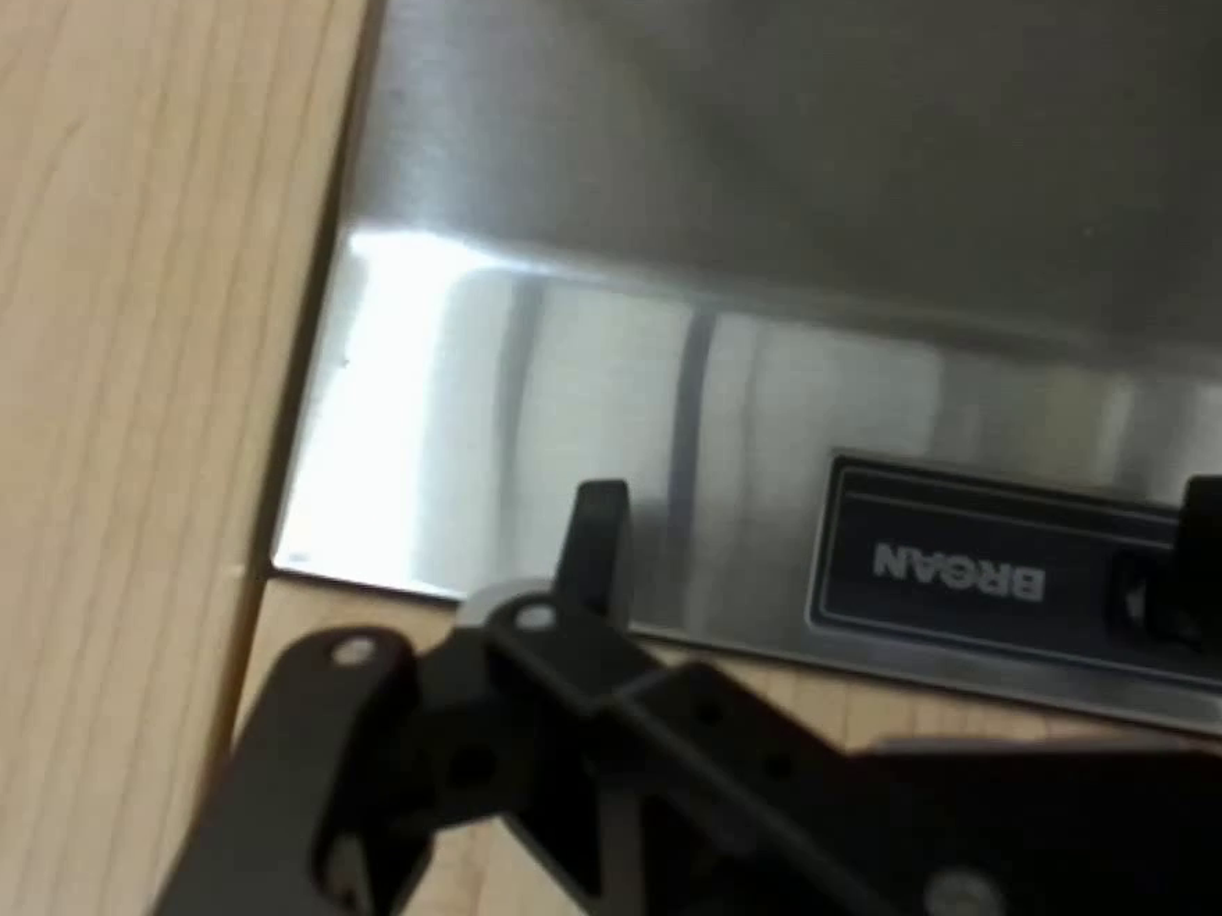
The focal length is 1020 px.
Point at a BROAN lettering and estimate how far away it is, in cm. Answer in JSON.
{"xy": [1005, 580], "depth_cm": 17.5}
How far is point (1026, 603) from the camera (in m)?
0.175
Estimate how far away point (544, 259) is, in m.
0.185
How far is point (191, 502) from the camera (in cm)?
18.5
